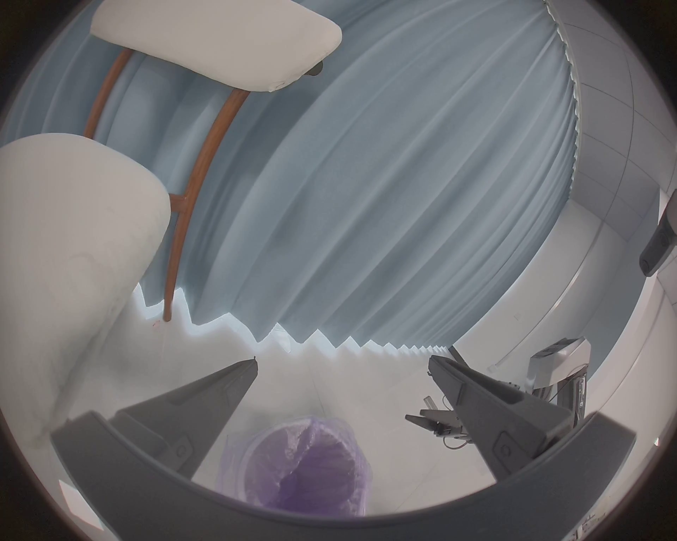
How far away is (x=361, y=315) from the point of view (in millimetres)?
754

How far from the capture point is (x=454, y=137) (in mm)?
415

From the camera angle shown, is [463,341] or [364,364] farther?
[463,341]

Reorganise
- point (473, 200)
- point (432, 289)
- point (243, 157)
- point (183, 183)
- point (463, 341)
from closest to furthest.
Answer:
point (183, 183), point (243, 157), point (473, 200), point (432, 289), point (463, 341)

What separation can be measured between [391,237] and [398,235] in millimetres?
21

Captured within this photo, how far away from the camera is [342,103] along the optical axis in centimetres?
29.1

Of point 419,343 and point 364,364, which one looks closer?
point 364,364

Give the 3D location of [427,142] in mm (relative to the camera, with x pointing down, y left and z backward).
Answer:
(-385, -267, -445)

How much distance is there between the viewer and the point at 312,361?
0.703 metres

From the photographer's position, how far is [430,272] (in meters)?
0.786

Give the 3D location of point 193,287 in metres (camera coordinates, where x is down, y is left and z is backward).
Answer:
(0.050, 0.414, -0.433)

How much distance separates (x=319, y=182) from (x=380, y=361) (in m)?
1.001

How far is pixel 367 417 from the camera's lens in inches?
24.18

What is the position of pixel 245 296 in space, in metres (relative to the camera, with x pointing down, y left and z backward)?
(0.083, 0.301, -0.550)

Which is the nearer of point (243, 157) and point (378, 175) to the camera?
point (243, 157)

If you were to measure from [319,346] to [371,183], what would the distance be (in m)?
0.703

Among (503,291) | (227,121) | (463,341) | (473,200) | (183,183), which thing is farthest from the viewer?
(463,341)

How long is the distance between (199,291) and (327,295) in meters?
0.393

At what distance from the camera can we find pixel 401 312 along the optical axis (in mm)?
867

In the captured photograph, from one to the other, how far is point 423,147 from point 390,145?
0.181m

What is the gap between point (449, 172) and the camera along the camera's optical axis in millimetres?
441

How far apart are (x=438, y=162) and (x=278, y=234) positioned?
19.98 inches

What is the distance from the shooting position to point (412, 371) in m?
1.127
